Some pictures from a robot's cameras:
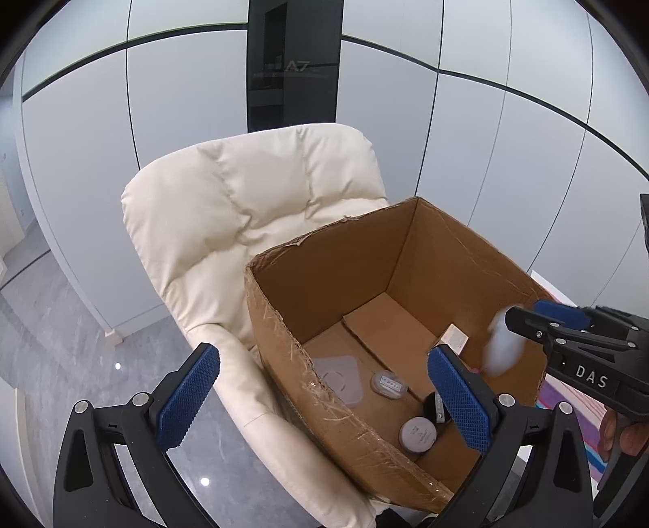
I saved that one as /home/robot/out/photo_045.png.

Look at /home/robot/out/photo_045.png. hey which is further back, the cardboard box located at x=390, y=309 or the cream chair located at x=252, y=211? the cardboard box
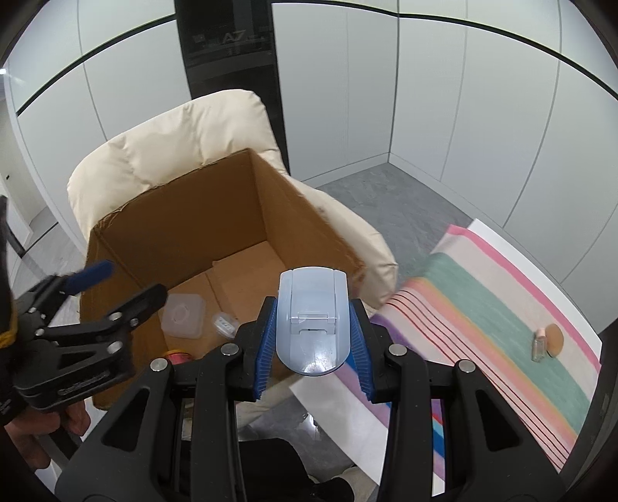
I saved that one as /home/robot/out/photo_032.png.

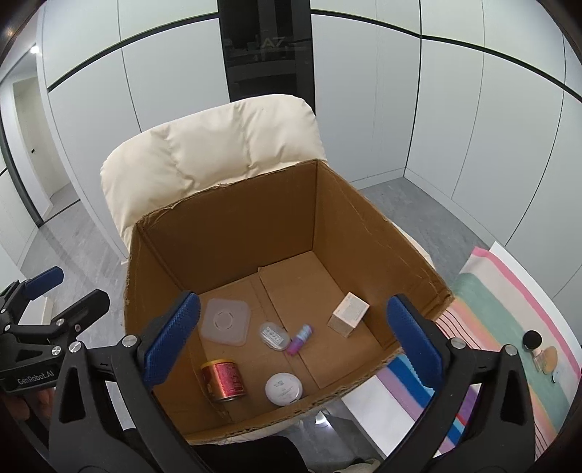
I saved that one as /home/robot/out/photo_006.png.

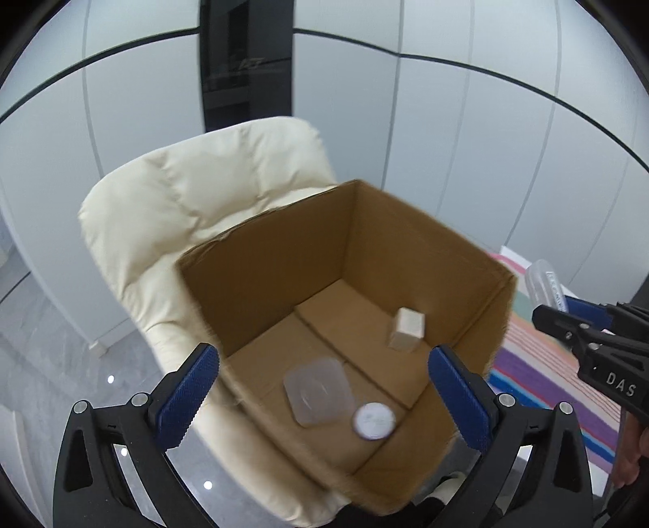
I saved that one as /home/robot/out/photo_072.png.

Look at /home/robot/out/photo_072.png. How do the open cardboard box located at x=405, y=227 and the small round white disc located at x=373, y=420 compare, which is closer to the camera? the small round white disc
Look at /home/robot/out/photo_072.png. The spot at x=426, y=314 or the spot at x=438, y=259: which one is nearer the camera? the spot at x=438, y=259
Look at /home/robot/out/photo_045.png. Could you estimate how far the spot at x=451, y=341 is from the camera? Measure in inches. around 14.1 in
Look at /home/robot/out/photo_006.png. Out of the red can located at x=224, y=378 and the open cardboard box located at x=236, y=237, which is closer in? the red can
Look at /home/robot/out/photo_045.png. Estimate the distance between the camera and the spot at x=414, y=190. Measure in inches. around 59.6 in
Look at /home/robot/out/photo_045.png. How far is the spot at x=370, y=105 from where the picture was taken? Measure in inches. around 35.9 in
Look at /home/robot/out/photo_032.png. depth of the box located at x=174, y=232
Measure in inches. around 14.1 in
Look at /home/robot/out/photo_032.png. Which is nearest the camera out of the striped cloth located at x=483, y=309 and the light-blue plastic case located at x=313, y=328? the light-blue plastic case
